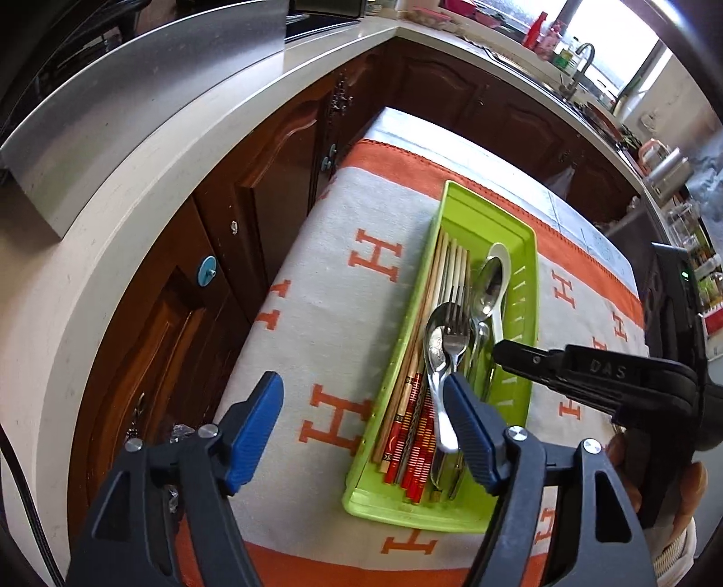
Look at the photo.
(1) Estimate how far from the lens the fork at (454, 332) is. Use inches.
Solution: That's 8.7 in.
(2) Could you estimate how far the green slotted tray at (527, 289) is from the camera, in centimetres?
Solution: 24.2 cm or so.
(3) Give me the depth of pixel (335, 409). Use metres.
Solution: Looks like 0.198 m.
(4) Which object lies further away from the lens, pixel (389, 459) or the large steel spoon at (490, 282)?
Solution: The large steel spoon at (490, 282), it's more distant.
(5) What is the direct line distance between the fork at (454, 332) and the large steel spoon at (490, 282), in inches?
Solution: It comes to 2.3 in.
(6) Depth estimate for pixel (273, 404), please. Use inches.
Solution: About 4.1 in from the camera.
